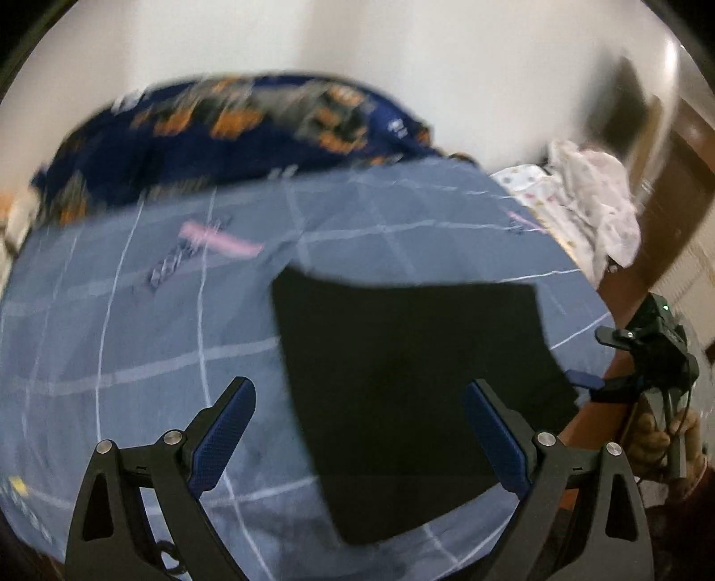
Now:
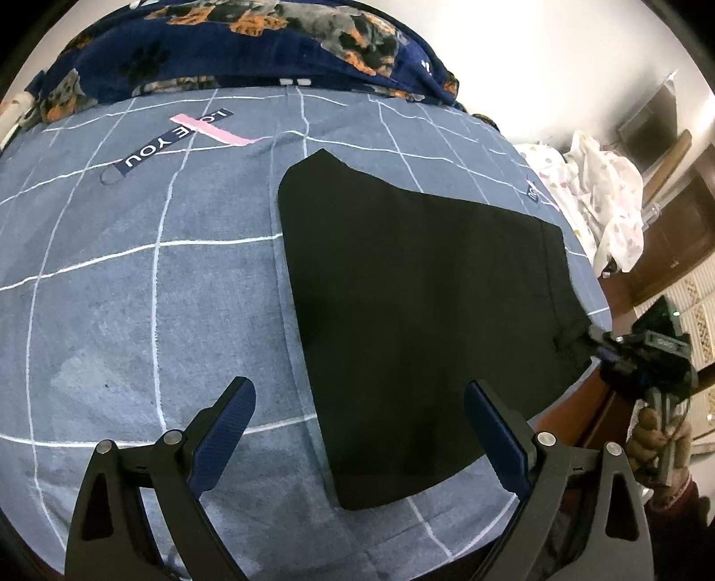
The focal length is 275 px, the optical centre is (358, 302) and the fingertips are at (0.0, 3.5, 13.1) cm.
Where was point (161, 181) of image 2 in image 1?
[189, 294]
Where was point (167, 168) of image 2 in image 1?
[191, 281]
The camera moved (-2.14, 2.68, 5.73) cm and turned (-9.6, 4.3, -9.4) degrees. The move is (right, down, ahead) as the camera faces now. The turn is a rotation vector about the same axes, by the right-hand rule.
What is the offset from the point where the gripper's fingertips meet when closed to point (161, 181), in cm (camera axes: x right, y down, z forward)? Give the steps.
Match in image 1: (189, 294)
Lens distortion: too large to triangulate
Estimated depth: about 17.3 cm
Right of the camera: about -16.8 cm
Down from the camera: about -10.3 cm
From the fingertips = (right, down, depth) - fingertips = (-16.8, -10.3, 17.3) - (0.0, 3.5, 13.1) = (-16.8, -13.8, 4.2) cm
Is that point where the fingertips would close? no
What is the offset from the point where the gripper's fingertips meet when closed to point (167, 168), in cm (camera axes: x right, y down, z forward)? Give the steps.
Match in image 1: (191, 281)
Lens distortion: too large to triangulate
Estimated depth: about 18.0 cm
Right of the camera: about -17.1 cm
Down from the camera: about -12.0 cm
From the fingertips = (right, down, depth) - fingertips = (-17.1, -12.0, 18.0) - (0.0, 3.5, 13.1) = (-17.1, -15.5, 4.9) cm
Is that point where the fingertips would close? no
